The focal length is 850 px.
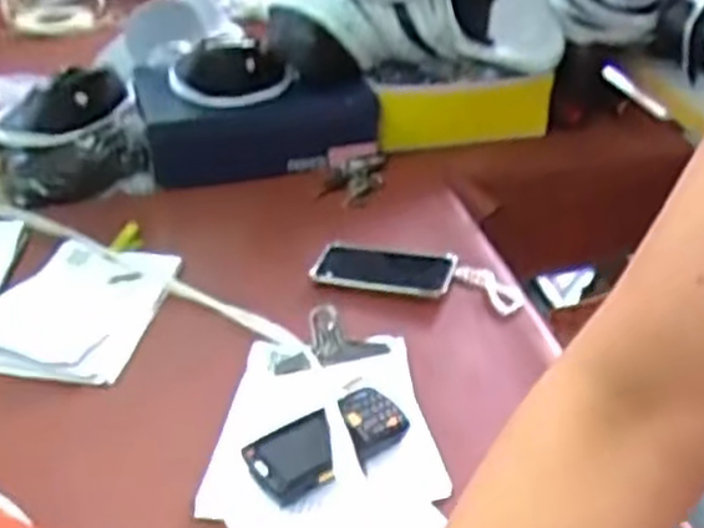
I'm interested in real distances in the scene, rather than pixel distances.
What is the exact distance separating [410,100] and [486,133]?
0.16 m

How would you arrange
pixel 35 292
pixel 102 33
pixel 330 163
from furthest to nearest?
1. pixel 102 33
2. pixel 330 163
3. pixel 35 292

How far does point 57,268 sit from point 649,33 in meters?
1.15

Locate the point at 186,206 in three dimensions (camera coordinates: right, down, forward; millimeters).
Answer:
(-226, -79, 1176)

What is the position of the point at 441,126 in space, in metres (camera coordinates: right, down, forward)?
(0.142, -0.218, 1.344)

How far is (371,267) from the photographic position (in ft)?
3.28

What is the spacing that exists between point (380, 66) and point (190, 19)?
0.34m

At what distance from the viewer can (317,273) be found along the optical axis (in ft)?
3.29

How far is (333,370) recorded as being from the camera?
861mm

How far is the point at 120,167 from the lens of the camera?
1.16m

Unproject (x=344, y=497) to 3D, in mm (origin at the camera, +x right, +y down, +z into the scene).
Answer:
(-6, 198, 724)

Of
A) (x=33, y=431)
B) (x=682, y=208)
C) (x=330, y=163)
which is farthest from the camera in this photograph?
(x=330, y=163)

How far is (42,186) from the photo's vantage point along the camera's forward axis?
1168 millimetres

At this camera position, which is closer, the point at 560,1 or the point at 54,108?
the point at 54,108

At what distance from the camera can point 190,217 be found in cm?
116.0

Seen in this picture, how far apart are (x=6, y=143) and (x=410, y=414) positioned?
74.3 cm

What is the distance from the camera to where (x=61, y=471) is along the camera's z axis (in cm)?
81.1

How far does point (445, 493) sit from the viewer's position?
730 millimetres

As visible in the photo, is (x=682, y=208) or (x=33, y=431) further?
(x=33, y=431)

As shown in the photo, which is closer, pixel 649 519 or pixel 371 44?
pixel 649 519

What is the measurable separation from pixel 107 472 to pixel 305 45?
0.72 m

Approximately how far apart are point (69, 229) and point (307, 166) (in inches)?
13.53

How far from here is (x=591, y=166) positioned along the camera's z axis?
52.35 inches
